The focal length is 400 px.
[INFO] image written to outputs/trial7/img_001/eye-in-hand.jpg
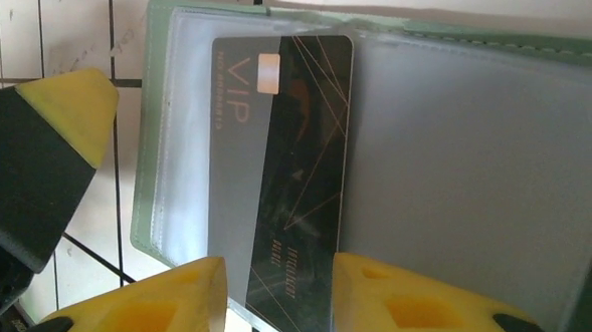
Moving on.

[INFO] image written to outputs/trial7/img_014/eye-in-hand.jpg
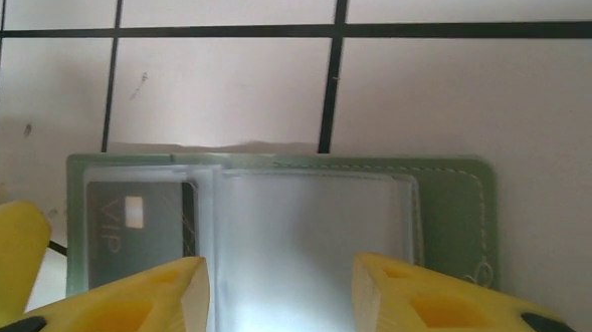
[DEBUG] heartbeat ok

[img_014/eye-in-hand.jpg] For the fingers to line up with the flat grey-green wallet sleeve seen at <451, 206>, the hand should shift 0.04 m to the right.
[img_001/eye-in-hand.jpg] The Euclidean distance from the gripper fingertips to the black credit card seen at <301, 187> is 0.03 m.
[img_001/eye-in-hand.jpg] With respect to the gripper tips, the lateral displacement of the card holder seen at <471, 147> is 0.04 m to the right.
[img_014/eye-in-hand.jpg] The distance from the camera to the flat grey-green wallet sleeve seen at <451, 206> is 0.10 m.
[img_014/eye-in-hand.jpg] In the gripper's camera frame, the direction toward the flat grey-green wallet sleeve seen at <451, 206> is up.
